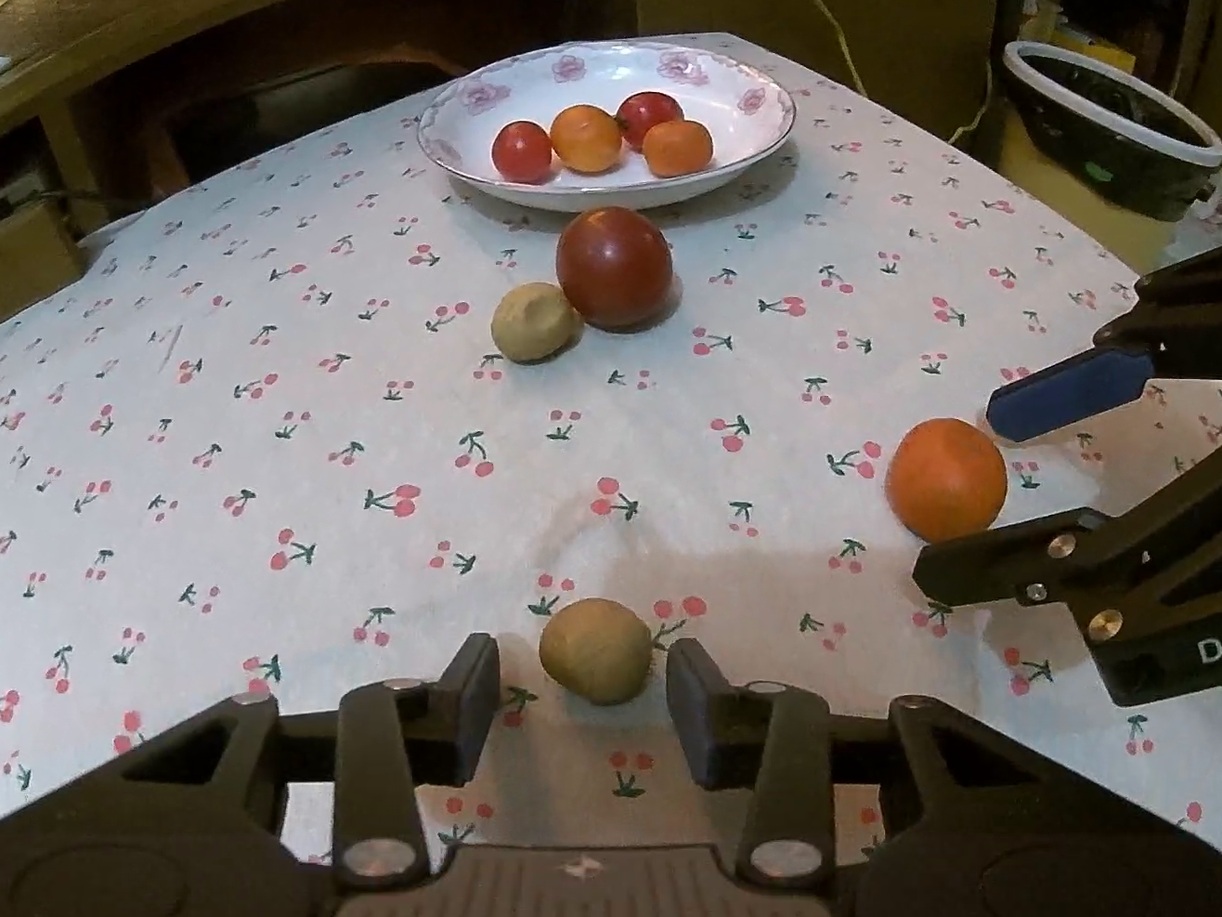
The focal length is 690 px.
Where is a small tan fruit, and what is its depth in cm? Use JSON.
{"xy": [595, 650], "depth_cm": 14.4}
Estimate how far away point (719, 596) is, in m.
0.18
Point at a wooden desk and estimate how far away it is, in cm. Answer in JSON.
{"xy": [223, 4], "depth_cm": 28.0}
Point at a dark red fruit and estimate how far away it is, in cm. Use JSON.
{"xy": [613, 268], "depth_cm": 22.1}
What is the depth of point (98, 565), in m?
0.20
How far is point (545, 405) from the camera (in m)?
0.23
